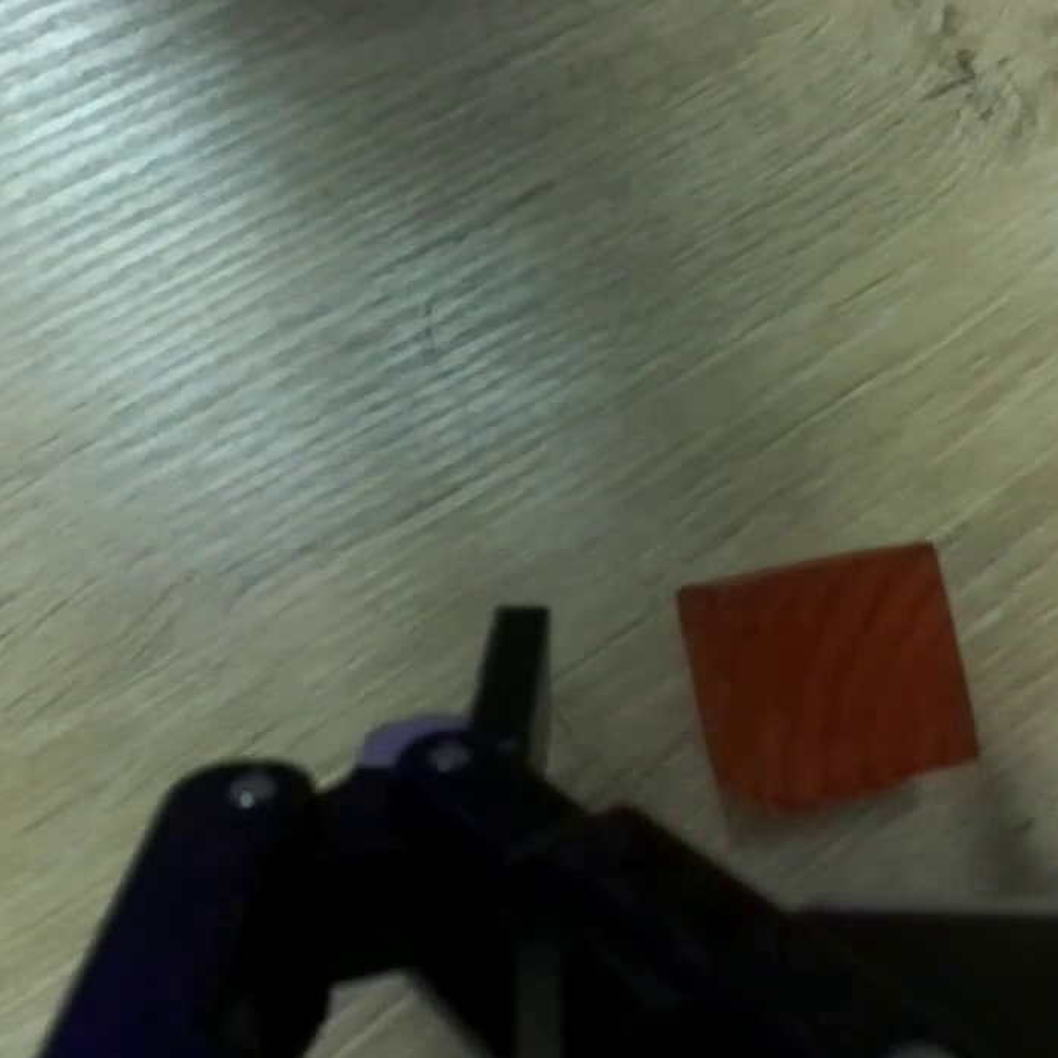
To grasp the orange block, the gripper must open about 4.7 cm.
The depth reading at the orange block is 19.7 cm.
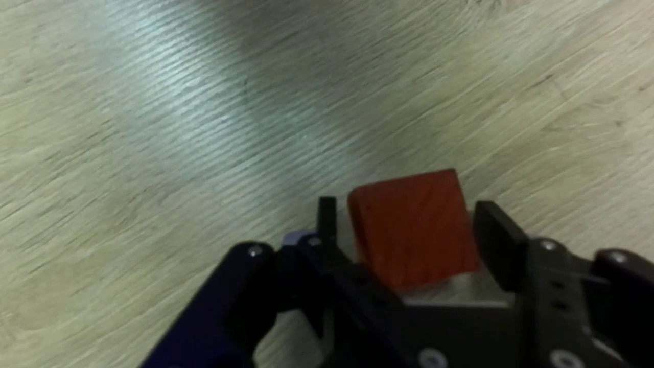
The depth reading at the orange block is 14.2 cm.
